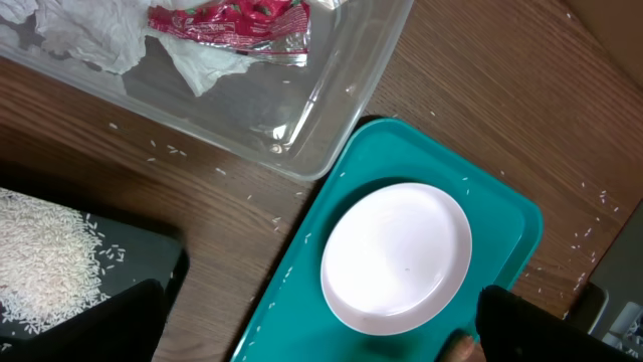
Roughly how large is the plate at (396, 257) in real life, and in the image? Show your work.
Real span ≈ 19.2 cm
Opposite edges: (337, 318), (455, 200)
Apparent span = sqrt((455 - 337)^2 + (318 - 200)^2) = 167 px
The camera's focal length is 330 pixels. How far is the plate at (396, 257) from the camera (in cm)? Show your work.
Depth = focal length * real span / apparent span = 330 * 19.2 / 167 = 37.9 cm
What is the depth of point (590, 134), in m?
0.428
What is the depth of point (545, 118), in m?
0.403
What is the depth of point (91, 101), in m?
0.276
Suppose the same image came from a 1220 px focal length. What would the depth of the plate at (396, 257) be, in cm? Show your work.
Depth = focal length * real span / apparent span = 1220 * 19.2 / 167 = 140.3 cm
